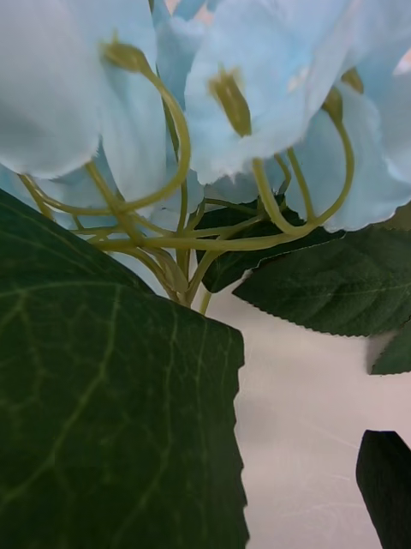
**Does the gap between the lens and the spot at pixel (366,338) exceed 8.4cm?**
yes

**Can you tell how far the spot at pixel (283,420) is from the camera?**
14.3cm

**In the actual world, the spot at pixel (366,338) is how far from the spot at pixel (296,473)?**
6.7cm

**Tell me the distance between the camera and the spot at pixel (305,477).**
14.6cm

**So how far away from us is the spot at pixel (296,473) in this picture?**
14.6cm

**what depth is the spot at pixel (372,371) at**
13.9cm

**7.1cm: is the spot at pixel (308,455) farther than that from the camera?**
yes

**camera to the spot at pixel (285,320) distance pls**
13.8cm

